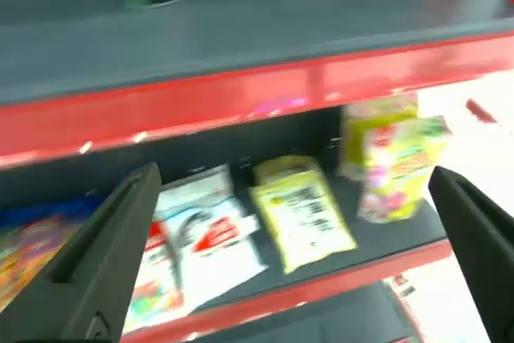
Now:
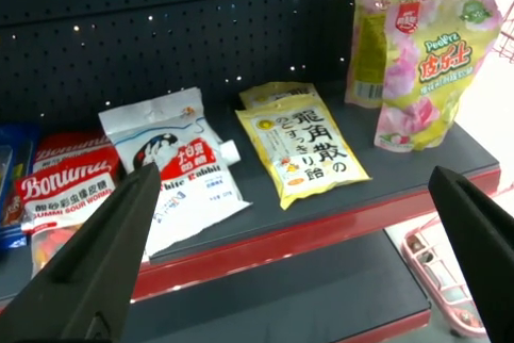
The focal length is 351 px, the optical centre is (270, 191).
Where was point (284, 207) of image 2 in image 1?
[290, 271]
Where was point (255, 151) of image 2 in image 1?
[268, 222]
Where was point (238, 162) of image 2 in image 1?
[258, 230]
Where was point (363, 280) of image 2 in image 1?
[353, 311]
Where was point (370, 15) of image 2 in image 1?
[358, 120]
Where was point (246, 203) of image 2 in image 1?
[263, 267]
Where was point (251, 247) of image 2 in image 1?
[264, 302]
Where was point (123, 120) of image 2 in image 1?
[170, 199]
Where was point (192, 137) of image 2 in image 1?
[219, 215]
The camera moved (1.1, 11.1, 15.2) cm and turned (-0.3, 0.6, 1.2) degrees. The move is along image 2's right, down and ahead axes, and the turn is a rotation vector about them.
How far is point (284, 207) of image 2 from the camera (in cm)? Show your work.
Match in image 1: (290, 271)
Lens distortion: small
Corrected for the turn = (290, 271) rotated by (0.3, -0.6, -1.2) degrees = (288, 269)
Shift in y = 269 − 207 = 62 px
Pixels from centre = 269 − 191 = 78 px
Depth = (focal length × move down − pixels from centre × move ahead) / shift = (351 × 11.1 − 78 × 15.2) / 62 = (3896.1 − 1185.6) / 62 = 2710.5 / 62 = 43.7 cm
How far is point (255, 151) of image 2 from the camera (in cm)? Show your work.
Match in image 1: (268, 222)
Lens distortion: small
Corrected for the turn = (268, 222) rotated by (0.3, -0.6, -1.2) degrees = (265, 220)
Shift in y = 220 − 151 = 69 px
Pixels from centre = 220 − 191 = 29 px
Depth = (focal length × move down − pixels from centre × move ahead) / shift = (351 × 11.1 − 29 × 15.2) / 69 = (3896.1 − 440.8) / 69 = 3455.3 / 69 = 50.1 cm
